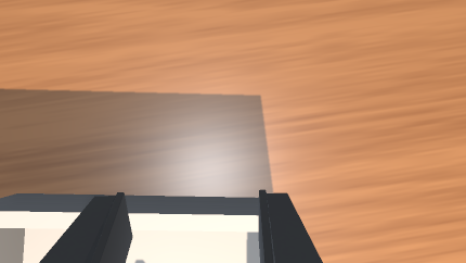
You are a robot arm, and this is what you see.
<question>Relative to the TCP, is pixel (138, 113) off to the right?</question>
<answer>No</answer>
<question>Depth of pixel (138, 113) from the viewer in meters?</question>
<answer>0.173 m</answer>
